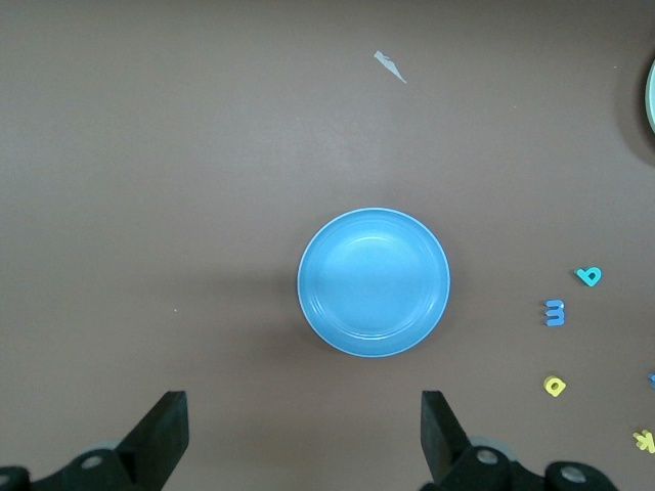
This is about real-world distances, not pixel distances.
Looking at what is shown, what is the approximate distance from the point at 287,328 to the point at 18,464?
426mm

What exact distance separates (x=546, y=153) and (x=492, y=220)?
0.368 ft

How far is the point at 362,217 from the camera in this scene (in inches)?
20.31

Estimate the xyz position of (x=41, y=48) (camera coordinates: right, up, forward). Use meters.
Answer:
(-0.362, 0.253, 0.493)

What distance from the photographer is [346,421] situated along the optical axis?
1.838 ft

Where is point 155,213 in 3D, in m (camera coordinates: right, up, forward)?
(-0.231, 0.048, 0.521)

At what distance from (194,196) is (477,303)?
40.8 cm

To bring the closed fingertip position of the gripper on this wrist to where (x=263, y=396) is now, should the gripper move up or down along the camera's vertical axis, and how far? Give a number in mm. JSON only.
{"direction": "down", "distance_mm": 143}

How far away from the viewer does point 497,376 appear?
0.56 meters

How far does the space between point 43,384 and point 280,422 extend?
33.3 centimetres

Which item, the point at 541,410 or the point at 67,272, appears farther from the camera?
the point at 541,410

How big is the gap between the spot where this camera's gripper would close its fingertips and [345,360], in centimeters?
39.8

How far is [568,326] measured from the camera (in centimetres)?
55.3

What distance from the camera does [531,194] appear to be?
53.1 cm

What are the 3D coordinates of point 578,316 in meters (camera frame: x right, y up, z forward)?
(0.348, -0.093, 0.552)

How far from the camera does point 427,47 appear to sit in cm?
50.6

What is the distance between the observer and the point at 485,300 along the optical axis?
546 millimetres

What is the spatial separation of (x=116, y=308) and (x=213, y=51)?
362mm

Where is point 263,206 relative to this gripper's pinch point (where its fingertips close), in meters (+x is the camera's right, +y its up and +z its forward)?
(-0.078, 0.120, 0.359)

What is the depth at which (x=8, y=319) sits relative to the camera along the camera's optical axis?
0.53 meters

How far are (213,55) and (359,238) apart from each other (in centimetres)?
29.9

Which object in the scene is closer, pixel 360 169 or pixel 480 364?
pixel 360 169

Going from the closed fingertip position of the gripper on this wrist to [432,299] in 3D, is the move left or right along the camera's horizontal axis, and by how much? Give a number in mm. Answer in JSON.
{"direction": "right", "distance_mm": 146}

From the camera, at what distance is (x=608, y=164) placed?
0.53 metres

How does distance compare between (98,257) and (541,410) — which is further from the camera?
(541,410)
